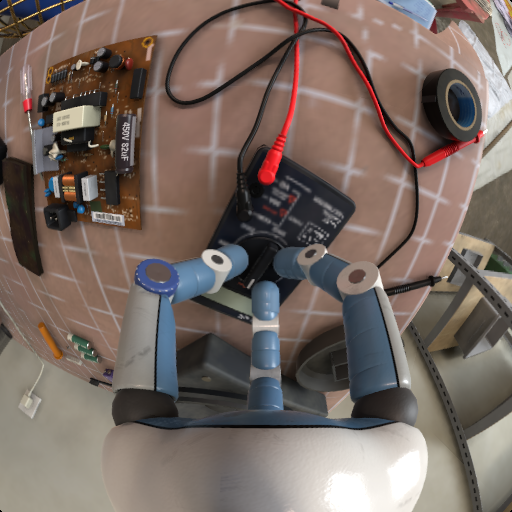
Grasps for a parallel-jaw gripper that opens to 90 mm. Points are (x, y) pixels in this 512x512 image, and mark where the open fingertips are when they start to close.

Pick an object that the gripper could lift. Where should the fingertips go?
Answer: [[427, 133], [452, 66]]

